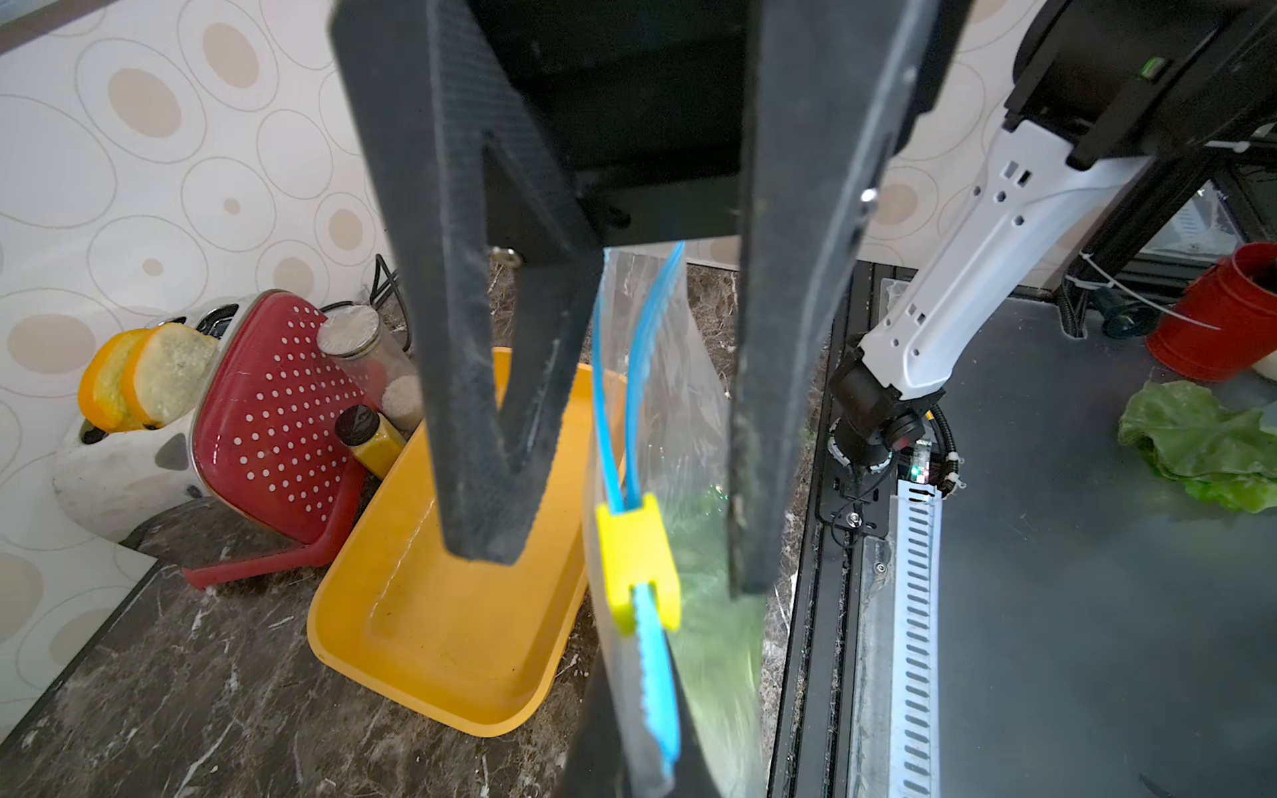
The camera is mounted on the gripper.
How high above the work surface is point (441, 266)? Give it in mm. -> Its height is 452 millimetres.
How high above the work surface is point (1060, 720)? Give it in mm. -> It's 0 millimetres up.
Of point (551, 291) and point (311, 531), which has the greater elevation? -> Point (551, 291) is higher.
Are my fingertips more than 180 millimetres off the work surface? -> yes
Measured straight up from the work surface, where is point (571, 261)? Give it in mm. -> Its height is 423 millimetres.
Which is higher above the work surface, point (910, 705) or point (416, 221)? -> It's point (416, 221).
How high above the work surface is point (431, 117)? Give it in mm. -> It's 464 millimetres up.
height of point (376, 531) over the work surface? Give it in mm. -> Its height is 50 millimetres.
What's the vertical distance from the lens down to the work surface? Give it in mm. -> It's 491 millimetres up.
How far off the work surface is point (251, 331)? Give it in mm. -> It's 187 millimetres up.
